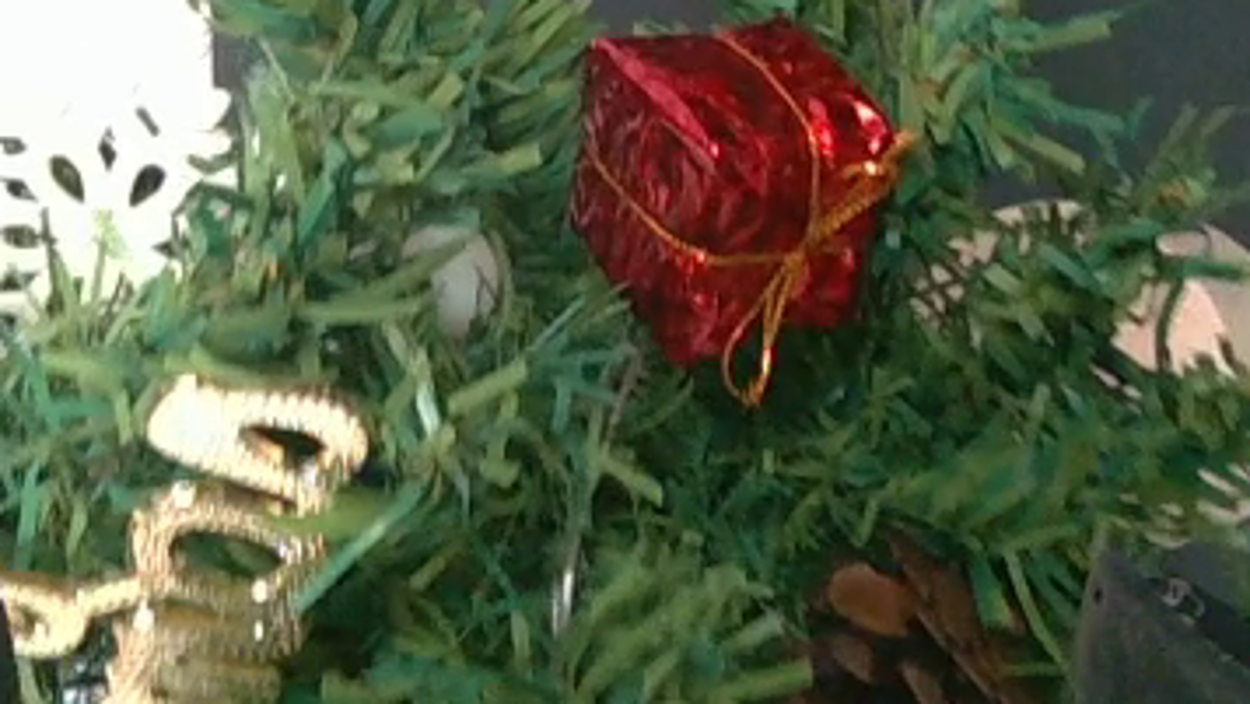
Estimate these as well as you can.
The camera is separated from the ornament at (737, 159) by 0.173 meters.
The estimated width of the ornament at (737, 159) is 0.051 meters.
